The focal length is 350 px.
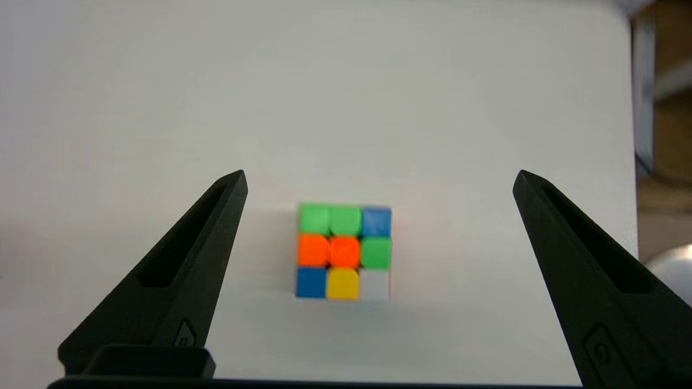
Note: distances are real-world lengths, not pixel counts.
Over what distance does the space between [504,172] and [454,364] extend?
17.2 cm

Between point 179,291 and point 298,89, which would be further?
point 298,89

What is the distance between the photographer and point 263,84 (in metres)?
0.31

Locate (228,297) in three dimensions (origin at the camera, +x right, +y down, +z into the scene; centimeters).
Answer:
(-9.5, 8.1, 27.9)

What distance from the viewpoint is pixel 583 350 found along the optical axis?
87 millimetres

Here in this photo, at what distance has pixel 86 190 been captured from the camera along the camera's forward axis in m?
0.28

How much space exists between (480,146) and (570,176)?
8.7 cm

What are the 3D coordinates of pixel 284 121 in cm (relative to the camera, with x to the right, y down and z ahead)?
(-5.4, -6.5, 30.3)

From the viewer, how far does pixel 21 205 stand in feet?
0.90

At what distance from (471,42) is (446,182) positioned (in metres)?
0.14

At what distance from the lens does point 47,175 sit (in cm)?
28.0

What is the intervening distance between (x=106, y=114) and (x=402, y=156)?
0.25 meters

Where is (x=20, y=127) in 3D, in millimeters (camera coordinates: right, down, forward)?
(-267, -56, 284)

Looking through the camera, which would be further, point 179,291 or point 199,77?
point 199,77

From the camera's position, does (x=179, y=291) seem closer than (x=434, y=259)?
Yes

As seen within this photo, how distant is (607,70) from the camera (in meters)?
0.34

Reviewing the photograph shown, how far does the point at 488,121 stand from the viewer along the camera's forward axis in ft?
1.05

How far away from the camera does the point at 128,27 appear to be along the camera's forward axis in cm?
30.4

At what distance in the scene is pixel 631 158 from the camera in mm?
321

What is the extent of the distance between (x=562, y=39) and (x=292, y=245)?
0.33m

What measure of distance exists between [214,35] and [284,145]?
0.12m
